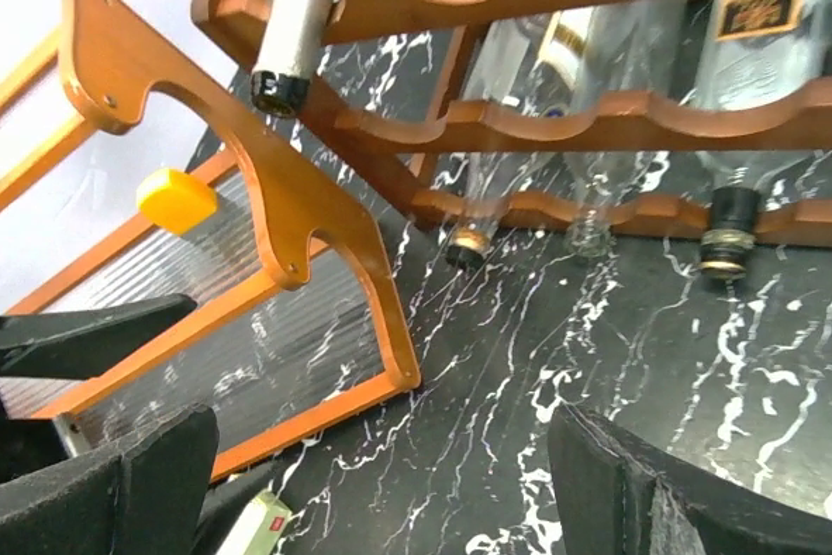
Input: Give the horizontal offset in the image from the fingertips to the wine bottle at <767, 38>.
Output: Right 22.7 centimeters
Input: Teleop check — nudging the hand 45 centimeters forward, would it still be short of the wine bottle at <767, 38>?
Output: No
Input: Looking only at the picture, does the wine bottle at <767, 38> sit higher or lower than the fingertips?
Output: Higher
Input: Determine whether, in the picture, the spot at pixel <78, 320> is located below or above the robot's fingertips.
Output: Above
